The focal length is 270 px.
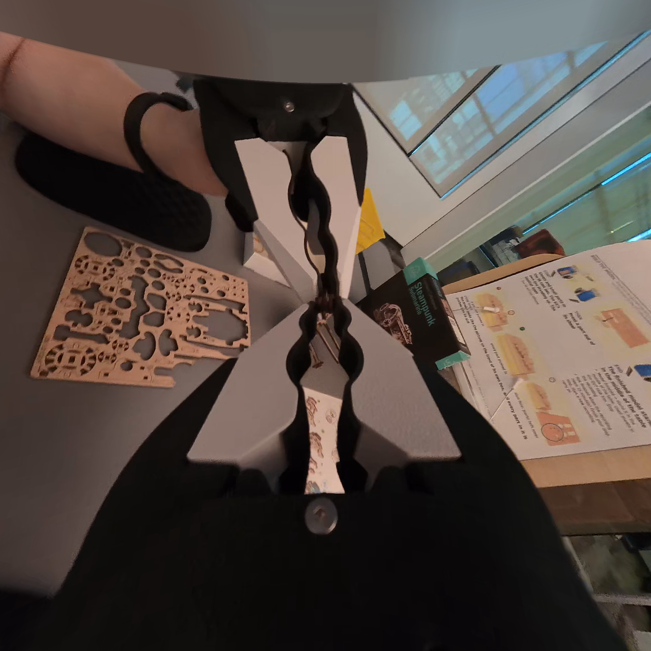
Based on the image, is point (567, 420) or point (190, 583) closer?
point (190, 583)

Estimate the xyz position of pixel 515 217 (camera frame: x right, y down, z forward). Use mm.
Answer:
(2120, -1208, 3047)

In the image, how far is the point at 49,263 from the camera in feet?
0.809

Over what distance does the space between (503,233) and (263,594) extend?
408.8cm

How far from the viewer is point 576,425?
34.8cm

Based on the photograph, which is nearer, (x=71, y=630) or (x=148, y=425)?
(x=71, y=630)

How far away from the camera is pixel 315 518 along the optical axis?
0.052 metres

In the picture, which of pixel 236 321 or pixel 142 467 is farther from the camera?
pixel 236 321

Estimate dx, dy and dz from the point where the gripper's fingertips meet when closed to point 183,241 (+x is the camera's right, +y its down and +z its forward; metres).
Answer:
(-0.178, -0.093, 0.193)

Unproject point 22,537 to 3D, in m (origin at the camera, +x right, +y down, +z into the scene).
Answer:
(-0.187, 0.131, 0.169)

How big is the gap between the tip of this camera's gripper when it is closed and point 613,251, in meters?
0.539

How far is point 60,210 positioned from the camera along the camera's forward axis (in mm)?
275

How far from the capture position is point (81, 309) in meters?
0.244

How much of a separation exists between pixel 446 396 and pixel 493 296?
18.94 inches

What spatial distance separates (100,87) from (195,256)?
172mm

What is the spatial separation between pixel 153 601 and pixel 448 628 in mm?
43

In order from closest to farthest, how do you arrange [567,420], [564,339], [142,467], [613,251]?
[142,467], [567,420], [564,339], [613,251]

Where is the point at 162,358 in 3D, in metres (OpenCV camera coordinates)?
(-0.162, 0.033, 0.270)

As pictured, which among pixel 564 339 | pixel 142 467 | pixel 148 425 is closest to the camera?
pixel 142 467

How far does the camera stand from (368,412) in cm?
7.5

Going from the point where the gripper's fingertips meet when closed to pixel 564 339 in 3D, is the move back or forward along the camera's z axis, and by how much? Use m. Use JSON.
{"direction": "forward", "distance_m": 0.244}

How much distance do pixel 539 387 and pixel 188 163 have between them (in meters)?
0.488

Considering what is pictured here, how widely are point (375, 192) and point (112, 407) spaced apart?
335.2cm

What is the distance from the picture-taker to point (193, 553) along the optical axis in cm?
4.6

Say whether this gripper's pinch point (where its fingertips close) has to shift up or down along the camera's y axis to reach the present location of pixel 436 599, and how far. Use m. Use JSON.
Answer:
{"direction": "down", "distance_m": 0.054}

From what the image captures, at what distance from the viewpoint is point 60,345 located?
0.733 ft

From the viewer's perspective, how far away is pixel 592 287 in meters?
0.414
